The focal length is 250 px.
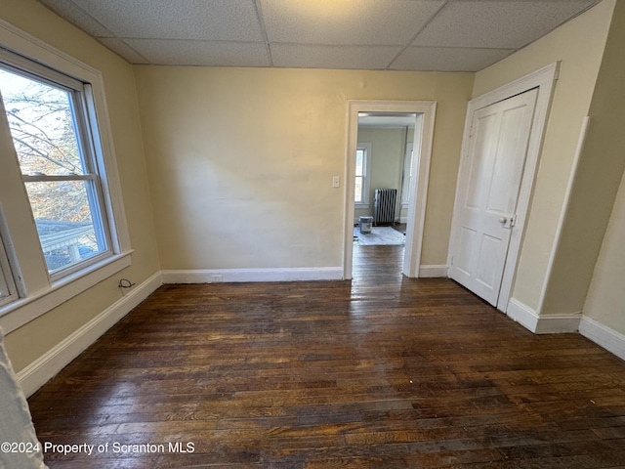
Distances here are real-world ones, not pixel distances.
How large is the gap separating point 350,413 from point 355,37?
8.99ft

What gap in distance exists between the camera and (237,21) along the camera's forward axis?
73.7 inches

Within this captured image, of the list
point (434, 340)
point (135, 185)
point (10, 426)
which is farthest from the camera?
point (135, 185)

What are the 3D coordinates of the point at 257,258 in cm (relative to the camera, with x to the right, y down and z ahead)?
(-70, 30, 318)

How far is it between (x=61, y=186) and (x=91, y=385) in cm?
144

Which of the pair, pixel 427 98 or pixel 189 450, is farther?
pixel 427 98

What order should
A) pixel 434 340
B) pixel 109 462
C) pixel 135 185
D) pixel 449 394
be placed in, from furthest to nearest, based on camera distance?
1. pixel 135 185
2. pixel 434 340
3. pixel 449 394
4. pixel 109 462

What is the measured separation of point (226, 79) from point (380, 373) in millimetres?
3113

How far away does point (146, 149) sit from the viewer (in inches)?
110

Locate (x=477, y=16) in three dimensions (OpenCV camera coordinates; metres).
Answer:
(1.17, -1.55, 1.79)

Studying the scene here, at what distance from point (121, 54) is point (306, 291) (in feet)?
9.87

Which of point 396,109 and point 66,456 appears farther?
point 396,109

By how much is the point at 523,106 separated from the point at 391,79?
129 cm

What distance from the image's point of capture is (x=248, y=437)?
1323mm

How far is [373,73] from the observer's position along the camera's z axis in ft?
9.04

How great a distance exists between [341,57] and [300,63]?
1.42 feet

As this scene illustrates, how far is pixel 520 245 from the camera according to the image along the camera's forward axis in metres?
2.28

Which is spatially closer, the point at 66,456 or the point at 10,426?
the point at 10,426

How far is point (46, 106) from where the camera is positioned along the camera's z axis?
1797 mm

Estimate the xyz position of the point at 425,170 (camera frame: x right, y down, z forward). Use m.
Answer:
(1.36, -0.77, 3.02)

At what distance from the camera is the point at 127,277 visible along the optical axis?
2518mm

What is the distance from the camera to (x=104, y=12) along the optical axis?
1751mm

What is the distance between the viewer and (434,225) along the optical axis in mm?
3197
